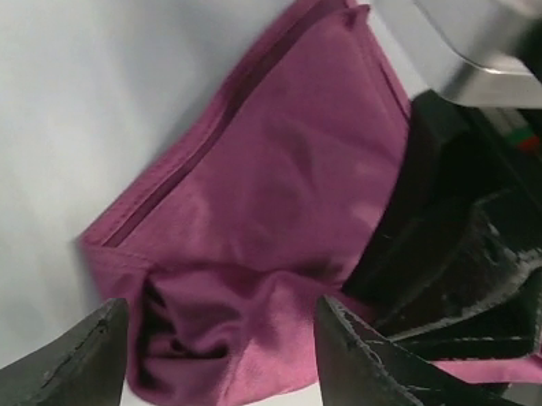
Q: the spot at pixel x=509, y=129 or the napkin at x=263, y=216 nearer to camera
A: The spot at pixel x=509, y=129.
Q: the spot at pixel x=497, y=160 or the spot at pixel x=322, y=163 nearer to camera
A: The spot at pixel x=497, y=160.
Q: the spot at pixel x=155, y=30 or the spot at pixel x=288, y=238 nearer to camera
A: The spot at pixel x=155, y=30.
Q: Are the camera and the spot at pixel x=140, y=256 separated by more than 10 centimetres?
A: Yes.
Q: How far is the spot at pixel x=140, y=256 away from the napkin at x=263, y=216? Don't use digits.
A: Six centimetres.
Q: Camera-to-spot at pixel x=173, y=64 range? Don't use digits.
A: Twenty centimetres.
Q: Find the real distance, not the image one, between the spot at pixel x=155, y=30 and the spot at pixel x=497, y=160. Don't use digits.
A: Twelve centimetres.
